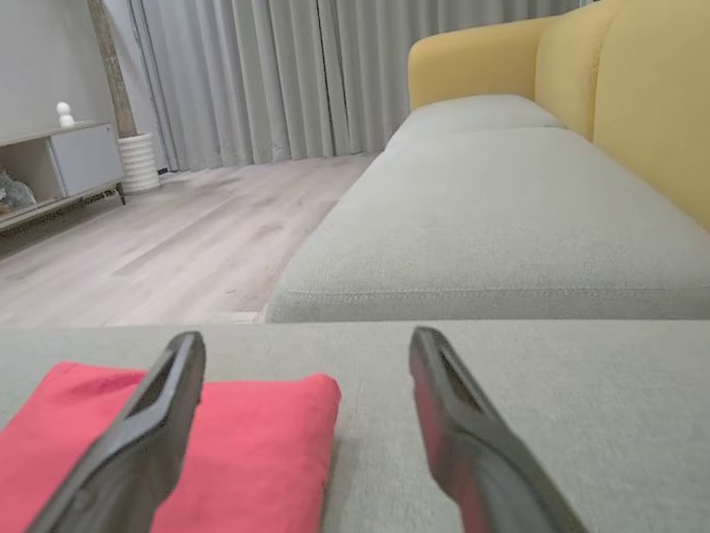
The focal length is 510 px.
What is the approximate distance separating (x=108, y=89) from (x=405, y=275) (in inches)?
134.39

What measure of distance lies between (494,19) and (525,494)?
3.606 meters

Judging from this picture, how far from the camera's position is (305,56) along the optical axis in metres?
3.510

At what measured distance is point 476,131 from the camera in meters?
1.542

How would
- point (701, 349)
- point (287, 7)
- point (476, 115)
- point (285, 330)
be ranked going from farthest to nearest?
point (287, 7) > point (476, 115) > point (285, 330) > point (701, 349)

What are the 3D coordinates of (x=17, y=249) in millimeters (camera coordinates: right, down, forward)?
(-1602, -85, 2288)

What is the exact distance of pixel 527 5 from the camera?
320.3 cm

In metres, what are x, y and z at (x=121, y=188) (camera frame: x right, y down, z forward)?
(-1.451, -0.490, 3.102)

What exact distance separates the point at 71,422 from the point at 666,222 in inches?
27.15

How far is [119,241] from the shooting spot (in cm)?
222.0

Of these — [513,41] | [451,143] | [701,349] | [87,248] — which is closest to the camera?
[701,349]

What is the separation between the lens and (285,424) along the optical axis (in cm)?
24.0

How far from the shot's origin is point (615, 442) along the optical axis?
0.884 feet

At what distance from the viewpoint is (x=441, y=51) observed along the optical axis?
2616mm

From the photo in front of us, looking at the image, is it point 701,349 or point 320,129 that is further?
point 320,129

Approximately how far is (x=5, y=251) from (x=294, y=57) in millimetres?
2202

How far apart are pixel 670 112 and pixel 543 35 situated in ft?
5.482

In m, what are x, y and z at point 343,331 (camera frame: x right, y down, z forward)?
(-0.010, 0.055, 0.437)

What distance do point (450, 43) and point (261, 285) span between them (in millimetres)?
1710

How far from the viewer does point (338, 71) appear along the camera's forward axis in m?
3.507

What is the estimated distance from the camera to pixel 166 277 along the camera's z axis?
1.699m

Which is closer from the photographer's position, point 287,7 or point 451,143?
point 451,143

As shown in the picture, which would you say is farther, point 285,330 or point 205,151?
point 205,151
